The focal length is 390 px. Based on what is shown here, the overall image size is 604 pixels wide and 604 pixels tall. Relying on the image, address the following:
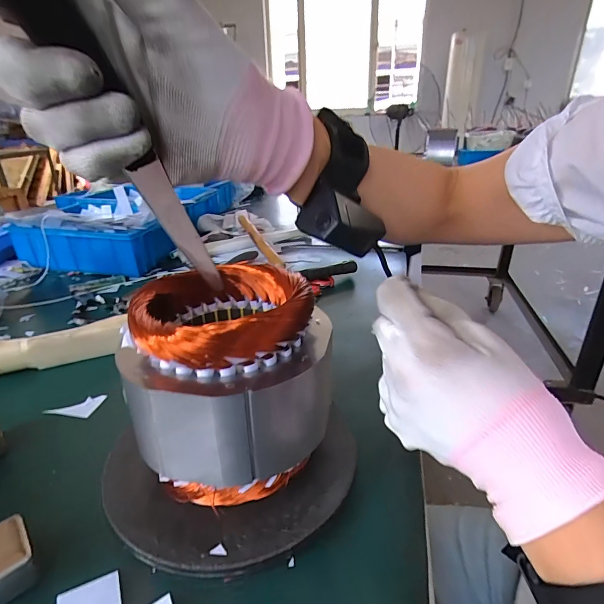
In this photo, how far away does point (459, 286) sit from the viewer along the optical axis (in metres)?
2.134

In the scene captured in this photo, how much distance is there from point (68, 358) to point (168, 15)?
15.81 inches

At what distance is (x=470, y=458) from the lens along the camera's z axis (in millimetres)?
192

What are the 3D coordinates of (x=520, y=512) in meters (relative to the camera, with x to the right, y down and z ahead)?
(0.101, 0.097, 0.177)

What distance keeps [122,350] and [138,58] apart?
0.164 meters

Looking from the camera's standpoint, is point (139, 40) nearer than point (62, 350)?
Yes

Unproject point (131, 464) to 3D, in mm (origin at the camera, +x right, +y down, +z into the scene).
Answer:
(-135, 128, 304)

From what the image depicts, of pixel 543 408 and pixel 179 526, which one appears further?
pixel 179 526

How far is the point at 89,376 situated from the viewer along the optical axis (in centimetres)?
45.7

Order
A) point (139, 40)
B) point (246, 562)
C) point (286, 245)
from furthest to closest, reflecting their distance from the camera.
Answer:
1. point (286, 245)
2. point (246, 562)
3. point (139, 40)

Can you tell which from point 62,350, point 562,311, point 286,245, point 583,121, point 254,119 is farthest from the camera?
point 562,311

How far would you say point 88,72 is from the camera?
15.4 centimetres

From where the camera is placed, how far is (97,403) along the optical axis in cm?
38.7

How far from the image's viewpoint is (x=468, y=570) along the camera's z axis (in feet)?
1.309

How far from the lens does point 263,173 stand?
0.231 metres

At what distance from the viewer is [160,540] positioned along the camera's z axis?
248 mm

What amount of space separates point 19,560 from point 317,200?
0.922 feet

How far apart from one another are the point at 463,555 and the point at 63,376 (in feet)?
1.588

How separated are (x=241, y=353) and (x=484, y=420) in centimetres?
13.3

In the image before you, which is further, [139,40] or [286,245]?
[286,245]

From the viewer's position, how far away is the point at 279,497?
275 millimetres

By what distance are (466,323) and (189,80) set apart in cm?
18.4

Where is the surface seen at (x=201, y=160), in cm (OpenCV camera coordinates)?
(-5.3, -7.5, 20.3)
